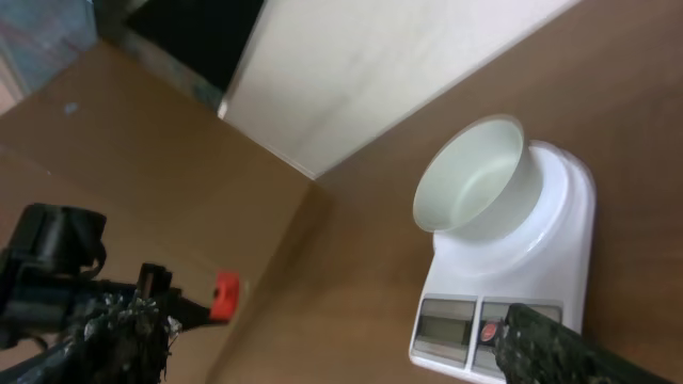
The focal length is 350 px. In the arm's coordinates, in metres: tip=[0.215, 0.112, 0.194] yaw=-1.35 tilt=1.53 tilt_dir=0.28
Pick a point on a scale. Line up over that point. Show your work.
Scale: at (510, 239)
Going straight down, the gripper lands: below the image
Gap right in the image ≈ 0.013 m
Gap up in the image ≈ 0.163 m
Image right, in the arm's axes = (cos(yaw), sin(yaw)) = (cos(-1.35), sin(-1.35)) = (0.219, -0.976)
Image up, in the arm's axes = (-sin(yaw), cos(yaw)) = (0.976, 0.219)
Move = gap right × image right + gap up × image up = 0.013 × (0.219, -0.976) + 0.163 × (0.976, 0.219) = (0.162, 0.023) m
Target = tip + move = (0.215, 0.112) + (0.162, 0.023) = (0.377, 0.135) m
Length of the move = √(0.162² + 0.023²) = 0.164 m
Already lined up (within 0.02 m)? 0.164 ≥ 0.02, so no
